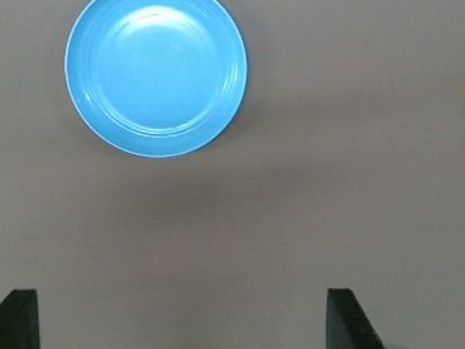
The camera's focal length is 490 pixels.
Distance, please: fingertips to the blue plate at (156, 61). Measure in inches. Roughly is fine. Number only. 16
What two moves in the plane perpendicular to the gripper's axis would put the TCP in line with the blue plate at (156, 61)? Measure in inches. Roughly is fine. left by 2 and up by 3
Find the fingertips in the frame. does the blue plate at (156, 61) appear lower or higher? higher
